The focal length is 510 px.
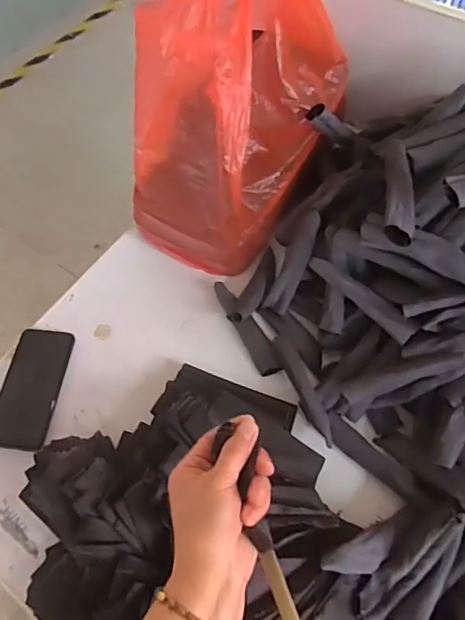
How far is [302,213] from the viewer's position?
28.16 inches

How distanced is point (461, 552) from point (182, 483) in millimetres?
333

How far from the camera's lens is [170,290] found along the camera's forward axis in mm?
771

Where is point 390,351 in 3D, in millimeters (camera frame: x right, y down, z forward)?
(194, 50, 642)

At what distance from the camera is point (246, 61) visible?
576 millimetres

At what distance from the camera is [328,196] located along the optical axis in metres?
0.70

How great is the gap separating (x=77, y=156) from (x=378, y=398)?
223.8 cm

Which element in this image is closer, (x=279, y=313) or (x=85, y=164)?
(x=279, y=313)

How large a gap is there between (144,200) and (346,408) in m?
0.40

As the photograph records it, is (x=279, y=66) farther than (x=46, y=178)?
No

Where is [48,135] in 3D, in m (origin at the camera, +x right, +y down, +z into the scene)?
(-0.890, -0.843, 2.413)

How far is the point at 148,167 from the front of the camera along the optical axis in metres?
0.69

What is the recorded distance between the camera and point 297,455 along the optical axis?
64.9cm

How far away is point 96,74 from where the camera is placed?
239.7cm

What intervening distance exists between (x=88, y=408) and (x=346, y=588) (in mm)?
376

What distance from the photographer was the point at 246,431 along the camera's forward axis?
0.44 metres

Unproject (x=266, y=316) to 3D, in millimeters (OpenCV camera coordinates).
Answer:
(49, 8, 743)

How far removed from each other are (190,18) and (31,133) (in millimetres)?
2079

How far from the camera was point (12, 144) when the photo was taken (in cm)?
234.6

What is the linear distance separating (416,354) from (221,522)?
330mm

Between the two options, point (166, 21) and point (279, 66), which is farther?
point (279, 66)

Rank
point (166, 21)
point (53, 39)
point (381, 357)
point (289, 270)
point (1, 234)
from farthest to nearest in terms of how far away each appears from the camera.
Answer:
point (53, 39) > point (1, 234) > point (289, 270) > point (381, 357) > point (166, 21)

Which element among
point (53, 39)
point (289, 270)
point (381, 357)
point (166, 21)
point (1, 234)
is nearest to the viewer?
point (166, 21)
